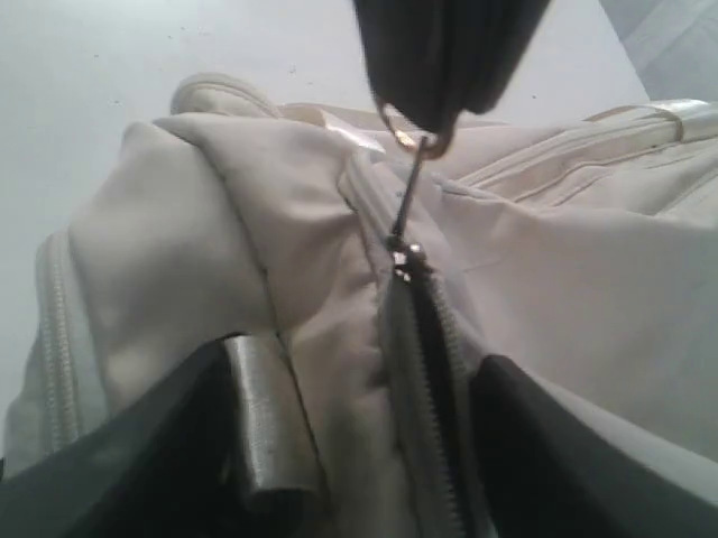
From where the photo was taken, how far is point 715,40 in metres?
0.723

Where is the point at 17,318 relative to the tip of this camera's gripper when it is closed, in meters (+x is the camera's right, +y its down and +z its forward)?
(-0.163, 0.002, 0.147)

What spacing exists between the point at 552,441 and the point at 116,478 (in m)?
0.061

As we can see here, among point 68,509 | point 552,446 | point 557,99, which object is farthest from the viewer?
point 557,99

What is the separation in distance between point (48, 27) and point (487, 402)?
0.375 metres

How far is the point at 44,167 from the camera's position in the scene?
1.013ft

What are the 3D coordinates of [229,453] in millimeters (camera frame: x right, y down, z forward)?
(-25, 40, 109)

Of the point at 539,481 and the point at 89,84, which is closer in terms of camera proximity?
the point at 539,481

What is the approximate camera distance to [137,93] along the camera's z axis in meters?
0.360

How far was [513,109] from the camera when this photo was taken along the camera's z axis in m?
0.527

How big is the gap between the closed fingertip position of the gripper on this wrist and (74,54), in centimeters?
33.3

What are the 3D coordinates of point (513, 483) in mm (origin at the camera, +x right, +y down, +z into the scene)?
(27, 41, 97)

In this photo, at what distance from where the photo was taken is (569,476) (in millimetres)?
76

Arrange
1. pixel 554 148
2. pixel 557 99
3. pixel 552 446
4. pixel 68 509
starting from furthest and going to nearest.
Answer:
pixel 557 99 > pixel 554 148 > pixel 552 446 > pixel 68 509

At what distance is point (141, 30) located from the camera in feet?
1.272

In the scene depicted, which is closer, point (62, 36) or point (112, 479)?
point (112, 479)

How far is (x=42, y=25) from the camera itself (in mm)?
355

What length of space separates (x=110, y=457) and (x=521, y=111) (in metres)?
0.518

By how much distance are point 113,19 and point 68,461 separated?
0.384 m

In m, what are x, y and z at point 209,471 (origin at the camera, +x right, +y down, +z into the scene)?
(-0.028, 0.041, 0.104)

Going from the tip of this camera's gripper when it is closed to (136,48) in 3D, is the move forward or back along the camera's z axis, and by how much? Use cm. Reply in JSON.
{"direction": "forward", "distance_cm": 25.8}

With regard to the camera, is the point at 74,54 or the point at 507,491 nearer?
the point at 507,491

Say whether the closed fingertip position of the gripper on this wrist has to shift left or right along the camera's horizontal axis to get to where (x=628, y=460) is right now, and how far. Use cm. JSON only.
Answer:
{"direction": "right", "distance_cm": 4.0}

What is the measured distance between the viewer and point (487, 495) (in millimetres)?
109

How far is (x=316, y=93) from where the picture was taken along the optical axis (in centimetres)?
42.7

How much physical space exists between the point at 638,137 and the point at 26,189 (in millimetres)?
331

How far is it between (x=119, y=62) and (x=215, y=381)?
0.328m
